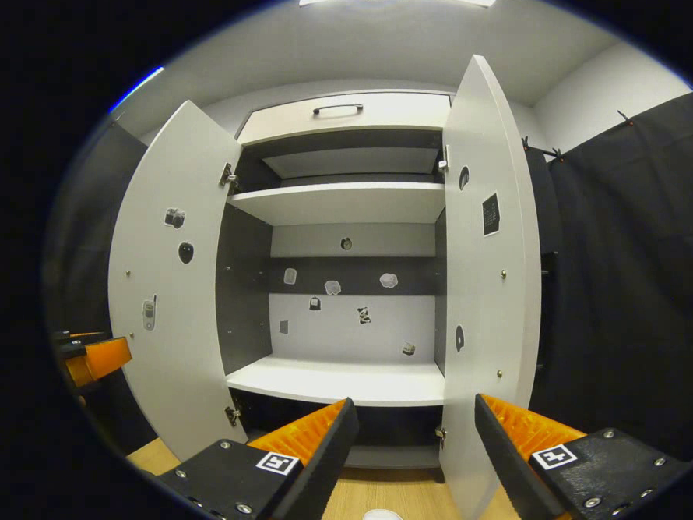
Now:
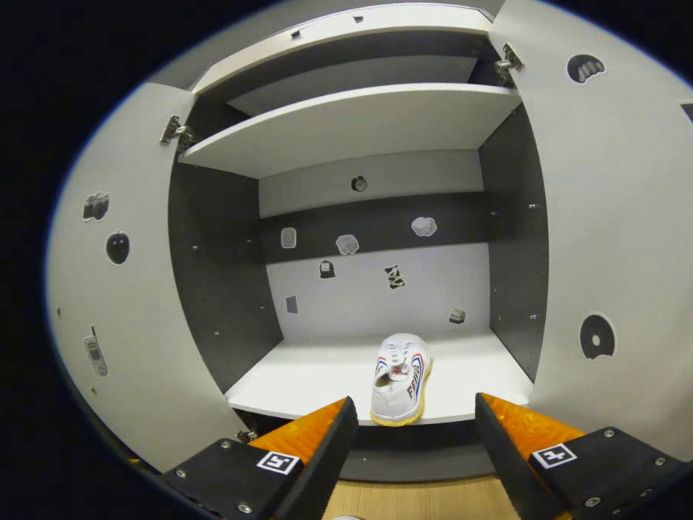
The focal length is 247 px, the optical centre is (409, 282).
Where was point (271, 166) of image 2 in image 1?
[285, 219]
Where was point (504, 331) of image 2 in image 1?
[440, 358]
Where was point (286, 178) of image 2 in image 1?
[293, 229]
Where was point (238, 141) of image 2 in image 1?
[269, 199]
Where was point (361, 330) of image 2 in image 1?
[335, 353]
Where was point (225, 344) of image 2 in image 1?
[233, 342]
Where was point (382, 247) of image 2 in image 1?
[357, 292]
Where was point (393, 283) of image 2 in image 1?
[362, 320]
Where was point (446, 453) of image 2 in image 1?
[390, 453]
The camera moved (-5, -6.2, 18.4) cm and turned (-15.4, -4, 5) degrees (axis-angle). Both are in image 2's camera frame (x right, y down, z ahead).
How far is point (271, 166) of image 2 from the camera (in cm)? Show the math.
Same point in image 1: (285, 219)
Lens distortion: too large to triangulate
Depth ≈ 39.9 cm
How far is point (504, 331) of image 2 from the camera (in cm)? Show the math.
Same point in image 1: (440, 358)
Lens distortion: too large to triangulate
Depth ≈ 44.3 cm
